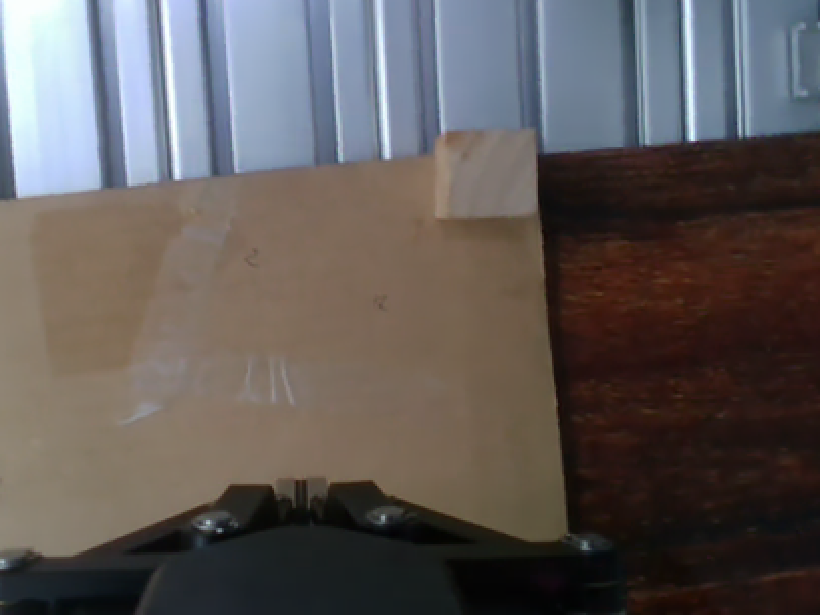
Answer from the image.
**Question:** Need depth of the cardboard sheet from the camera. Use cm. Answer in JSON.
**Answer:** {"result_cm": 32.5}

**Question:** Estimate the distance that separates the cardboard sheet at pixel <41, 363> and the small block at pixel <484, 164>. Use cm. Answer in JSON.
**Answer:** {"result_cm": 17.1}

**Question:** Find the distance between the small block and the camera. Use cm. Answer in JSON.
**Answer:** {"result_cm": 30.7}

**Question:** What does the small block measure across? Use cm. Answer in JSON.
**Answer:** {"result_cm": 3.4}

